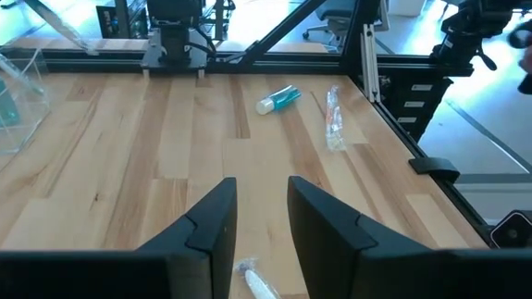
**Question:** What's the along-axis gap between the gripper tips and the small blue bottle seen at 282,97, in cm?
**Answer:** 40cm or so.

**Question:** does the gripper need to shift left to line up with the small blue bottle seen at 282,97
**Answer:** no

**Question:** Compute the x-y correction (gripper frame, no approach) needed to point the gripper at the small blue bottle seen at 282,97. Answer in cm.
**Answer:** You'd move 6cm to the right and 6cm down.

